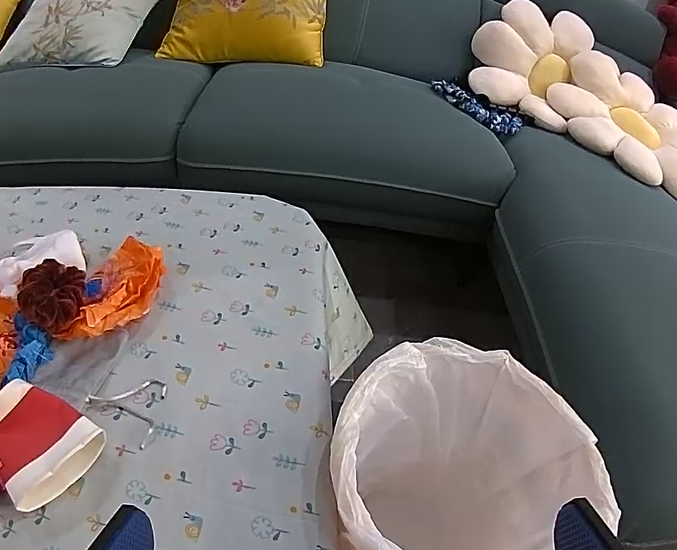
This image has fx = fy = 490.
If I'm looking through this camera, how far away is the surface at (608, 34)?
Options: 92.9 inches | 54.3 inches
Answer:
54.3 inches
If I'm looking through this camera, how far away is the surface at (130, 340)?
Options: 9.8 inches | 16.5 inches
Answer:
16.5 inches
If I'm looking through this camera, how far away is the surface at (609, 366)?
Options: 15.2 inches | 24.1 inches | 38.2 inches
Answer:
24.1 inches
